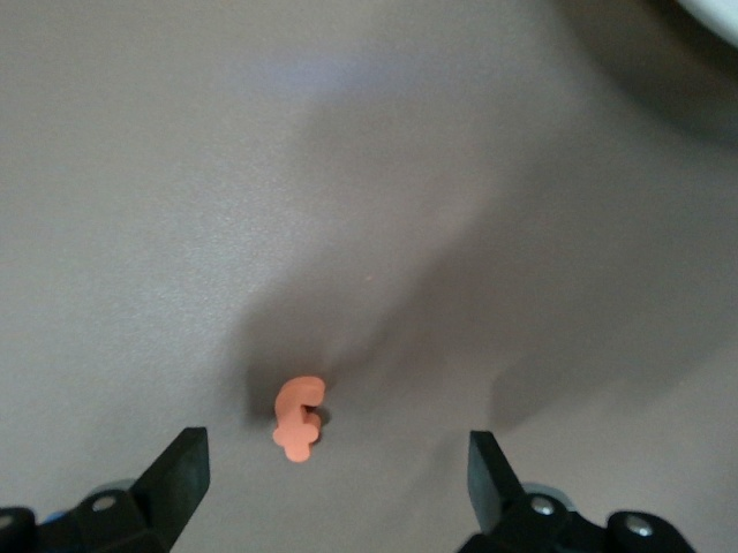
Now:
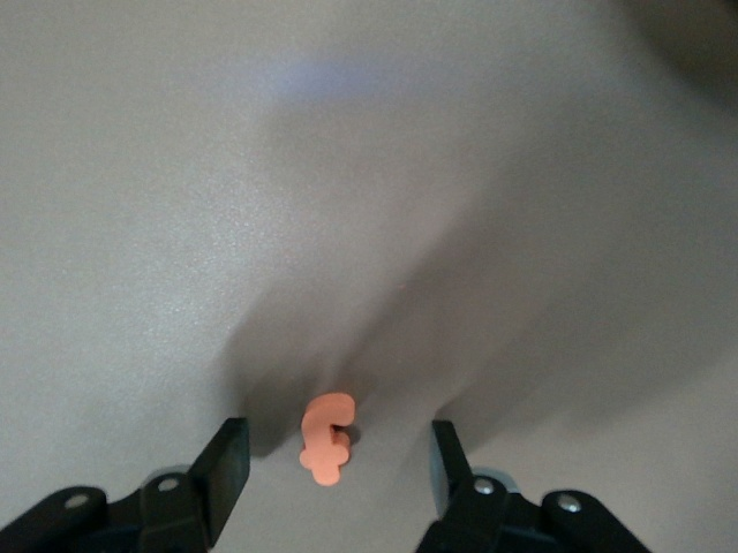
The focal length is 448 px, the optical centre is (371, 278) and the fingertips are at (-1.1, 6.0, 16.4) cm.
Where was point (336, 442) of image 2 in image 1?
[306, 422]
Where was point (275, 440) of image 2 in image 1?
[252, 419]
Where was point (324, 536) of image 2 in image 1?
[296, 511]
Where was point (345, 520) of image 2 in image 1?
[316, 496]
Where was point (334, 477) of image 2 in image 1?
[305, 455]
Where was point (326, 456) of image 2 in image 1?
[298, 435]
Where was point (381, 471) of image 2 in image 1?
[350, 451]
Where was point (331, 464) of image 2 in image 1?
[302, 443]
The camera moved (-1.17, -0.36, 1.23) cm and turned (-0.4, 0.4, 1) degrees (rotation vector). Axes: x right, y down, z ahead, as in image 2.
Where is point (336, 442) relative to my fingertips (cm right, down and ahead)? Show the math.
Match in image 1: (306, 422)
Lens distortion: small
Without the rotation = (306, 422) rotated by (0.4, -0.4, -1) degrees = (305, 420)
Shift in x = 305 - 336 = -31 px
Pixels from centre = 305 - 371 = -66 px
Depth = (focal length * move right - pixels from centre * move ahead) / shift = (448 * (-1.17) - (-66) * 1.23) / (-31) = (-524.16 - (-81.18)) / (-31) = -442.98 / (-31) = 14.3 cm
Right of the camera = (x - centre x) * depth / focal length = (336 - 371) * 14.3 / 448 = -1.1 cm
Down from the camera = (y - centre y) * depth / focal length = (442 - 278) * 14.3 / 448 = 5.2 cm
From the fingertips = (right, down, depth) - fingertips = (-1.1, 5.2, 14.3) - (-1.1, 6.0, 16.4) = (0.0, -0.8, -2.1) cm
If I closed now, would that point be between the fingertips? yes
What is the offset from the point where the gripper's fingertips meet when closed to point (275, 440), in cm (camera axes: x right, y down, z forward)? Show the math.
Match in image 1: (252, 419)
Lens distortion: small
Without the rotation = (252, 419) rotated by (0.4, -0.4, -1) degrees = (251, 418)
Shift in x = 251 - 275 = -24 px
Pixels from centre = 251 - 371 = -120 px
Depth = (focal length * move right - pixels from centre * move ahead) / shift = (448 * (-1.17) - (-120) * 1.23) / (-24) = (-524.16 - (-147.6)) / (-24) = -376.56 / (-24) = 15.7 cm
Right of the camera = (x - centre x) * depth / focal length = (275 - 371) * 15.7 / 448 = -3.4 cm
Down from the camera = (y - centre y) * depth / focal length = (440 - 278) * 15.7 / 448 = 5.7 cm
From the fingertips = (right, down, depth) - fingertips = (-3.4, 5.7, 15.7) - (-1.1, 6.0, 16.4) = (-2.3, -0.3, -0.7) cm
If I closed now, would that point be between the fingertips? maybe
